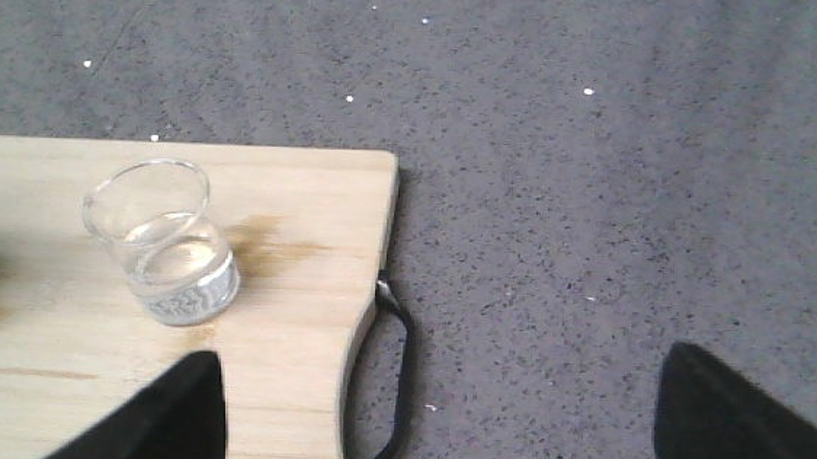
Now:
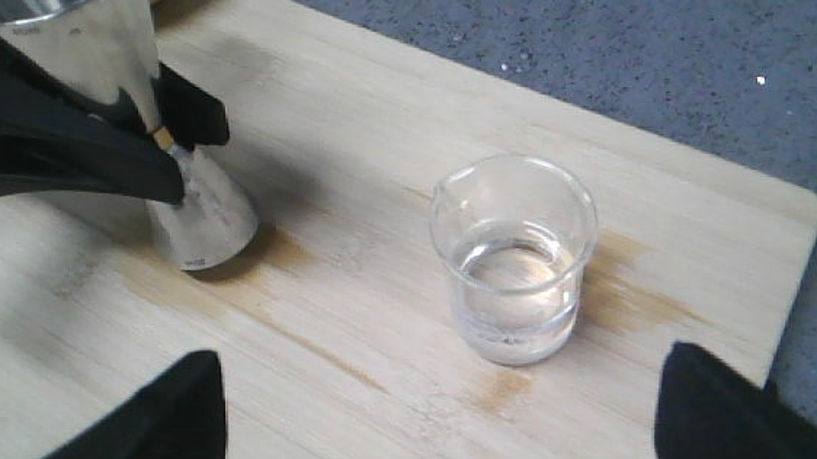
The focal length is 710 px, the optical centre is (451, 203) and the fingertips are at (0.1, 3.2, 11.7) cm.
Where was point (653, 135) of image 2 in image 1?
[271, 147]
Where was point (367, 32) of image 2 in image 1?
[21, 139]
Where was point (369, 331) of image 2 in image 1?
[74, 343]
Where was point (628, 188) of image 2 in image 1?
[262, 184]
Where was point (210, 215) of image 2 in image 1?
out of view
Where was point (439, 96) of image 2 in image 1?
[97, 166]
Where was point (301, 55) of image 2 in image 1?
out of view
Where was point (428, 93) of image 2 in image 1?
[87, 167]
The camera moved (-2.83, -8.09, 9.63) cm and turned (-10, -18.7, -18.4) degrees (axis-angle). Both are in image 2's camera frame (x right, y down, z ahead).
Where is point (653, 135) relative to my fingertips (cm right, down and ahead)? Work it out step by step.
Same point in image 1: (271, 147)
Lens distortion: small
With the camera's turn undone = (271, 147) rotated by (10, 18.7, 18.4) degrees = (548, 5)
Parallax in y = 5 − 135 = -130 px
Pixels from centre = 5 − 203 = -198 px
Depth = (focal length × move down − pixels from centre × move ahead) ÷ parallax = (710 × (-8.09) − (-198) × 9.63) ÷ (-130) = (-5743.9 − (-1906.74)) ÷ (-130) = -3837.16 ÷ (-130) = 29.5 cm
Right of the camera = (x − centre x) × depth ÷ focal length = (653 − 451) × 29.5 ÷ 710 = 8.4 cm
Down from the camera = (y − centre y) × depth ÷ focal length = (135 − 203) × 29.5 ÷ 710 = -2.8 cm
Offset = (right, down, depth) − fingertips = (8.4, -2.8, 29.5) − (0.1, 3.2, 11.7) = (8.3, -6.0, 17.8) cm
Between the fingers? no
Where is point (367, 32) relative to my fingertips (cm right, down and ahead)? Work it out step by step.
Same point in image 1: (21, 139)
Lens distortion: small
With the camera's turn undone = (21, 139) rotated by (10, 18.7, 18.4) degrees = (335, -61)
Parallax in y = -61 − 32 = -93 px
Pixels from centre = -61 − 203 = -264 px
Depth = (focal length × move down − pixels from centre × move ahead) ÷ parallax = (710 × (-8.09) − (-264) × 9.63) ÷ (-93) = (-5743.9 − (-2542.32)) ÷ (-93) = -3201.58 ÷ (-93) = 34.4 cm
Right of the camera = (x − centre x) × depth ÷ focal length = (367 − 451) × 34.4 ÷ 710 = -4.1 cm
Down from the camera = (y − centre y) × depth ÷ focal length = (32 − 203) × 34.4 ÷ 710 = -8.3 cm
Offset = (right, down, depth) − fingertips = (-4.1, -8.3, 34.4) − (0.1, 3.2, 11.7) = (-4.2, -11.5, 22.7) cm
Between the fingers? no
